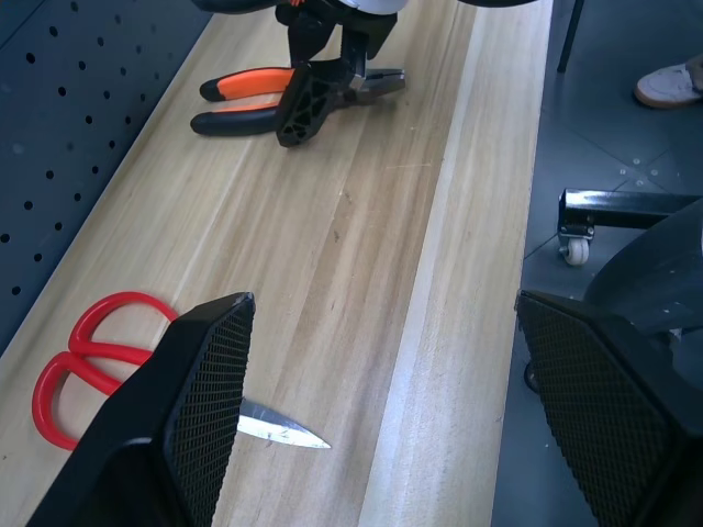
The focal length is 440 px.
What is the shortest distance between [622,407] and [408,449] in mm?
139

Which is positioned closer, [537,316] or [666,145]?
[537,316]

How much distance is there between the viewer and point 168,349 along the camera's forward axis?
7.2 cm

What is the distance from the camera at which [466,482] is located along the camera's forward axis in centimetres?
18.1

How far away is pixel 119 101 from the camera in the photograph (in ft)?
0.989

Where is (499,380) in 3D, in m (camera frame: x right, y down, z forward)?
(0.067, 0.052, 0.197)

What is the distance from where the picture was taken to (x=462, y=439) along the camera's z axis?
189 millimetres

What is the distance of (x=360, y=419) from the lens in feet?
0.657

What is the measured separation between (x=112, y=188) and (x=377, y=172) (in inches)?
7.36

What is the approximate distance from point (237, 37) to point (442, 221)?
9.73 inches

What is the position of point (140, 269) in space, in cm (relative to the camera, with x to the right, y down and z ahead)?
(-13.0, 0.2, 26.4)

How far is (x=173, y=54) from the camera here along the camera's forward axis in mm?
340

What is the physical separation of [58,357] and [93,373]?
0.084ft

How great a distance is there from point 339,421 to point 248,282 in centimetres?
9.3

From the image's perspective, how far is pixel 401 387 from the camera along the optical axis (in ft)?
0.668

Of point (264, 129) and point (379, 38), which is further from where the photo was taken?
point (264, 129)

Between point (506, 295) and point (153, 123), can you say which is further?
point (153, 123)

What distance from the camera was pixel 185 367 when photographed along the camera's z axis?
0.067m

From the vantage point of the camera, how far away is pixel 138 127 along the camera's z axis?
322mm

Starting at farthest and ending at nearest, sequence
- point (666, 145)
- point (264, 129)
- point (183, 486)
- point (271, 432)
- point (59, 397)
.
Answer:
point (666, 145)
point (264, 129)
point (59, 397)
point (271, 432)
point (183, 486)

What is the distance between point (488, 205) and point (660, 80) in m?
1.148

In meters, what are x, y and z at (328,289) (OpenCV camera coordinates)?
(-0.012, 0.013, 0.234)

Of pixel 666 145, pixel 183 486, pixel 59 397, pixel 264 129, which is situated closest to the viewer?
pixel 183 486
